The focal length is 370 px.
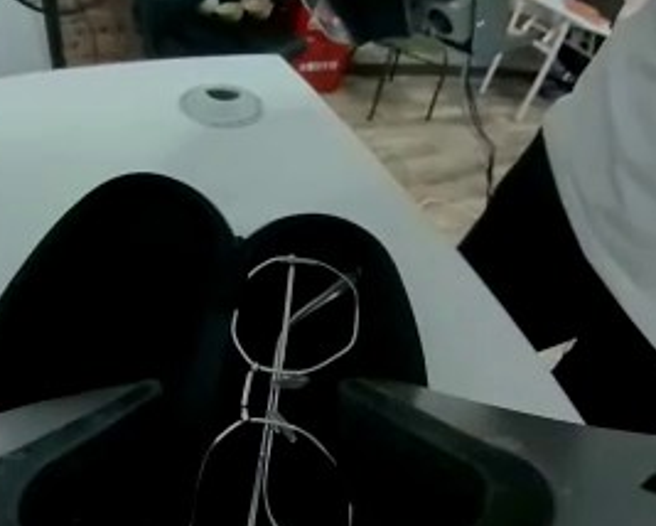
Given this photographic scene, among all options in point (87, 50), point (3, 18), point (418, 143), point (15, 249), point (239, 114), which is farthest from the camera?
point (418, 143)

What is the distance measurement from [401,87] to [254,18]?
1026mm

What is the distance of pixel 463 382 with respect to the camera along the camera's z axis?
0.170 m

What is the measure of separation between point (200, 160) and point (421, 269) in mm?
142

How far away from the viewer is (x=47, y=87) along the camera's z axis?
0.211m

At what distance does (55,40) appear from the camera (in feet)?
1.655

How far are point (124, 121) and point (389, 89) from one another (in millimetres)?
1829

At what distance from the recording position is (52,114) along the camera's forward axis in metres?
0.197

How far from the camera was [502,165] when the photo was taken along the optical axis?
1.636 metres

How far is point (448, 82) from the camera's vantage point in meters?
2.033

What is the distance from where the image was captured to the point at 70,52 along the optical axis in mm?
1025

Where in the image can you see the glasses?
[264,512]

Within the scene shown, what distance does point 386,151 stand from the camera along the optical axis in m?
1.477

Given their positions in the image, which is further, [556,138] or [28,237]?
[556,138]

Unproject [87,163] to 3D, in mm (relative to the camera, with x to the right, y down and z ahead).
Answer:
(-140, -56, 182)

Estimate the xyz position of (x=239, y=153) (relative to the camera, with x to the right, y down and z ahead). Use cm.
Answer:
(-5.4, -6.9, 22.1)

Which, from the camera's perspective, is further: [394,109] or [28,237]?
[394,109]

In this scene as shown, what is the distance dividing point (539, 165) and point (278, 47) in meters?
0.891
